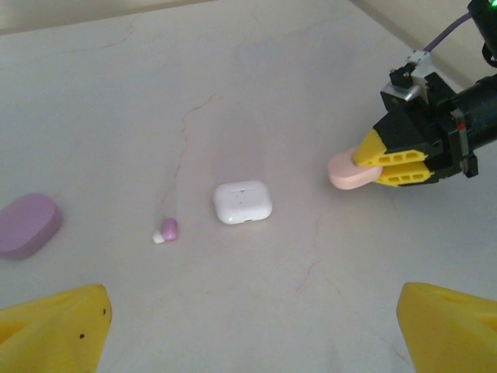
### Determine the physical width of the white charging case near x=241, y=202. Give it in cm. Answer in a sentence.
The real-world width of the white charging case near x=241, y=202 is close to 5.7cm.

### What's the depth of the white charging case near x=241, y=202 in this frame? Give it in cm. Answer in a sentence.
In this image, the depth of the white charging case near x=241, y=202 is roughly 31.1cm.

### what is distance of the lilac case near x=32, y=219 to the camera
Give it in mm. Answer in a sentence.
From the viewpoint of this photo, the lilac case near x=32, y=219 is 263mm away.

